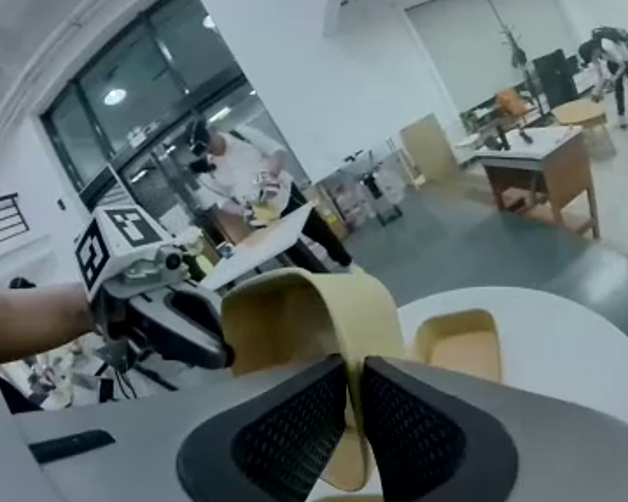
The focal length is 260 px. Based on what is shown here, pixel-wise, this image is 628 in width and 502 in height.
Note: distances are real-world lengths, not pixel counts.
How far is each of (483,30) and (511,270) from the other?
406.9cm

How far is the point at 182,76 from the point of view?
3.201 meters

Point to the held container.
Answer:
[310, 299]

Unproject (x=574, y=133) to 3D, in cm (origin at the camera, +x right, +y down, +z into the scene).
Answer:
(138.0, -61.9, 93.2)

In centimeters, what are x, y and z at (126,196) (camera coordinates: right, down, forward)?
(-285.3, -76.5, 364.3)

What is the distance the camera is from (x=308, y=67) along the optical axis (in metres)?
2.986

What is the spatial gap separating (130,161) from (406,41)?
4.300 metres

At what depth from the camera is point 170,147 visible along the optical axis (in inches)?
136.42

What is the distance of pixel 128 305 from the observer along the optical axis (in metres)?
0.223

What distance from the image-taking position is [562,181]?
1032mm

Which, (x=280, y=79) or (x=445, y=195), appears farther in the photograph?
(x=280, y=79)

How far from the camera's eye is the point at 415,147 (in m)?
3.206

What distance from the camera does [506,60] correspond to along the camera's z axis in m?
2.863

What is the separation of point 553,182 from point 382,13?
335.5 cm

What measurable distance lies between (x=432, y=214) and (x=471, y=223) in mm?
514

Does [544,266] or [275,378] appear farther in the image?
[544,266]

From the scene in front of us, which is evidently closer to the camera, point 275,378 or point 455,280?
point 275,378

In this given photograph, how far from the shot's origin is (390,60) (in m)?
2.940
